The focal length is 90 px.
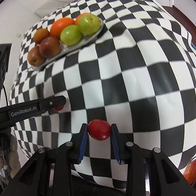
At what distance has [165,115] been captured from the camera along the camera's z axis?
0.098 metres

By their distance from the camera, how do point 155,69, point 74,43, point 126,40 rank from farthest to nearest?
point 74,43 > point 126,40 > point 155,69

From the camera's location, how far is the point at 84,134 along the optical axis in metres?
0.094

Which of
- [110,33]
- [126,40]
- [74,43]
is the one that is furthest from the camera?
[74,43]

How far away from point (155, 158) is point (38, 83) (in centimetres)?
29.1

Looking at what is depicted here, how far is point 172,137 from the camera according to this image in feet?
0.293

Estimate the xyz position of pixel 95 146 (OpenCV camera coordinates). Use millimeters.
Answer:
(-5, 86, 148)

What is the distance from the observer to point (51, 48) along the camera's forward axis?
7.94 inches

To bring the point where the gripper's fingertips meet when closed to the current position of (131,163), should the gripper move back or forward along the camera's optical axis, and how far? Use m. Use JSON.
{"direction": "back", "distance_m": 0.074}

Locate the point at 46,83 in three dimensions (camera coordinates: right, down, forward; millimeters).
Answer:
(-134, -40, 213)

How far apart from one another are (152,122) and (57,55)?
25.8cm

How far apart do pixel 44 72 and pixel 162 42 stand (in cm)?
28.2

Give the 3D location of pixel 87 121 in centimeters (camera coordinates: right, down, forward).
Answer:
(-2.0, 4.2, 16.4)

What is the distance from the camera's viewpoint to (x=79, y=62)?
179 millimetres

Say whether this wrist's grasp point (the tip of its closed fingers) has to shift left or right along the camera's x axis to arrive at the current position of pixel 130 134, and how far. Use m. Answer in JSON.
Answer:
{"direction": "right", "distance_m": 0.044}

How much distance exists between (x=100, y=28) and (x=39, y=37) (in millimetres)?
181

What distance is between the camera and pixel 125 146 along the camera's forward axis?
73 mm

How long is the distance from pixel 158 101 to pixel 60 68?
0.204m

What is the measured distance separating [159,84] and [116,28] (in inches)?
5.89

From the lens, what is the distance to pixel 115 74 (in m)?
0.144

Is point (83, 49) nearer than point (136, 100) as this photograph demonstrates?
No

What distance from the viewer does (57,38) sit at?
219 millimetres

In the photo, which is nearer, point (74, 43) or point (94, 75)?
point (94, 75)

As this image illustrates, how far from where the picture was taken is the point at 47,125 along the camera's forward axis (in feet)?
0.688

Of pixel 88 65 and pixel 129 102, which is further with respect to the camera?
pixel 88 65

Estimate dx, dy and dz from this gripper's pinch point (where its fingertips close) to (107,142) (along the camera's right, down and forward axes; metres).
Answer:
(0.011, 0.030, 0.012)

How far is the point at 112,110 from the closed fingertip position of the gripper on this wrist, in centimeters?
3.4
